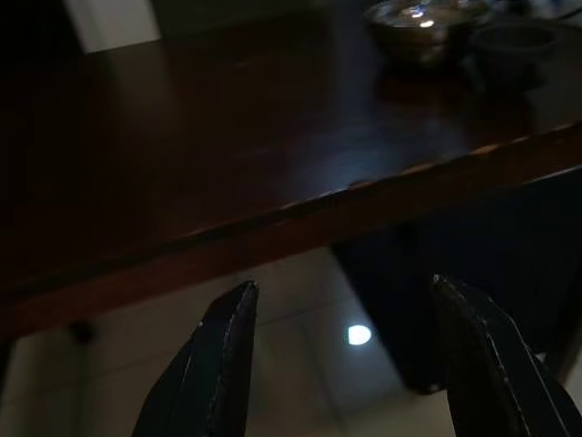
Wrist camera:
Which has the larger depth value, point (448, 316) or point (194, 48)?
point (194, 48)
Determine whether point (343, 221) is positioned at a distance of less than 80 centimeters from the camera. Return a boolean.
true
Point (97, 298) or point (445, 139): which one is farther away from the camera?
point (445, 139)
What's the depth of point (238, 431) in this frame (centimeters)?
8.4
Camera distance of point (154, 260) (centimeters)?
38.7
What's the straight distance from point (445, 139) over to point (343, 221) (centimeters)?
13.6
